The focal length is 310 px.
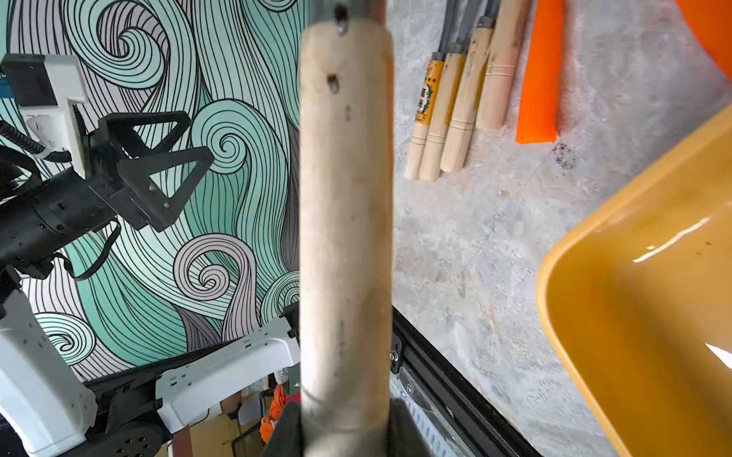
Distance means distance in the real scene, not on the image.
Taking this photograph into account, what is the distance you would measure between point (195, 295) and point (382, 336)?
77.1 centimetres

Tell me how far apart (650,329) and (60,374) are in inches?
22.29

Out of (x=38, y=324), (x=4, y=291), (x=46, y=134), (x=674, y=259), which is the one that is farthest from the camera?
(x=38, y=324)

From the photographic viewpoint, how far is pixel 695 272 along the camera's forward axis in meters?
0.219

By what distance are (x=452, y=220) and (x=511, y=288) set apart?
96 millimetres

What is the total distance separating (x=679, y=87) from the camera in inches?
8.55

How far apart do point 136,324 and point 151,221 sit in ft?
1.722

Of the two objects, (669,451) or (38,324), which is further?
(38,324)

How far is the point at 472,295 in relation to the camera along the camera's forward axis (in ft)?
1.232

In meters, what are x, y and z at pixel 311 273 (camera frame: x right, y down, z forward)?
(-0.012, 0.009, 0.067)

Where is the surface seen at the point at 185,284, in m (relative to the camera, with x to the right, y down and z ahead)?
(-0.415, 0.120, 0.689)

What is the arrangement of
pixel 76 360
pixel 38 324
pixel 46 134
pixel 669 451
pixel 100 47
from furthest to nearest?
pixel 76 360 > pixel 100 47 > pixel 38 324 > pixel 46 134 > pixel 669 451

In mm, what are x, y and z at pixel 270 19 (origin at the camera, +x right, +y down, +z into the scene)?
(-185, -373, 601)

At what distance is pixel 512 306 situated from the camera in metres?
0.334

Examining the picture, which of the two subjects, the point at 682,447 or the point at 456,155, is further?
the point at 456,155

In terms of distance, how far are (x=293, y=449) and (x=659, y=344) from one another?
275 mm

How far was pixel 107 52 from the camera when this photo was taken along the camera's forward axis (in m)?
0.488

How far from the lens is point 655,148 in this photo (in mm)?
230

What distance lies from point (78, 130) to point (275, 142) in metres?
0.441

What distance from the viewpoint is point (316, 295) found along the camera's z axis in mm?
66

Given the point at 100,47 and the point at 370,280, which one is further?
the point at 100,47

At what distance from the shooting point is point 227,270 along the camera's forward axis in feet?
2.403

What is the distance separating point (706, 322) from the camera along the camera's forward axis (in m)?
0.217
